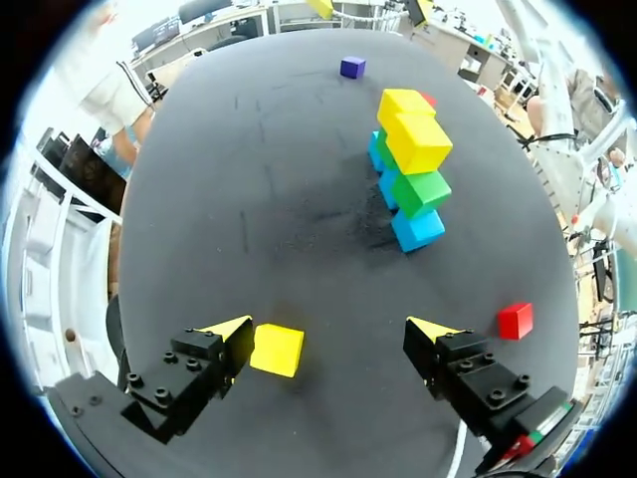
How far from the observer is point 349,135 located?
21.7cm

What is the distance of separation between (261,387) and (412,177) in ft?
0.65

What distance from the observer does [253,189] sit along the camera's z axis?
191 mm

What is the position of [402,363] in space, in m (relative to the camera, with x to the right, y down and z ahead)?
(0.063, 0.101, 0.148)

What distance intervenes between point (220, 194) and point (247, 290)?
0.332ft

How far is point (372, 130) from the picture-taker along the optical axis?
0.727 ft

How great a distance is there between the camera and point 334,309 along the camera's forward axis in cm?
16.1

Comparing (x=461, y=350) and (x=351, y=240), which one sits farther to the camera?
(x=351, y=240)

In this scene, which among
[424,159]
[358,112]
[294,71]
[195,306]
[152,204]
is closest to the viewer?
[424,159]

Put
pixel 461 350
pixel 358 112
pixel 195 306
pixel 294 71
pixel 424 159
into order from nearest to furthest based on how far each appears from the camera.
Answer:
1. pixel 461 350
2. pixel 424 159
3. pixel 195 306
4. pixel 358 112
5. pixel 294 71

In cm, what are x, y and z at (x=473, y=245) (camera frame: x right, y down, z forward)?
(15.2, 0.2, 18.2)

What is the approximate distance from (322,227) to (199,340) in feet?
0.45

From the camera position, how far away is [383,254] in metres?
0.18

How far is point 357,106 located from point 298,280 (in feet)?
0.77

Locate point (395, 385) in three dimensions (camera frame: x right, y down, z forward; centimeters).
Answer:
(5.7, 12.1, 14.1)

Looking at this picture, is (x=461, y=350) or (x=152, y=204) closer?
(x=461, y=350)

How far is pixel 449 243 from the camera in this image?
0.18m

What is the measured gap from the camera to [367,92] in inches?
9.85

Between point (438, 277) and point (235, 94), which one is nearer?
point (438, 277)

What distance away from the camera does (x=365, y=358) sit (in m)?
0.15

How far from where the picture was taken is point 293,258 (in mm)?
172

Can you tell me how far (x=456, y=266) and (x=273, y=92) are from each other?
330 mm

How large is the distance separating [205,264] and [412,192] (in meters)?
0.18
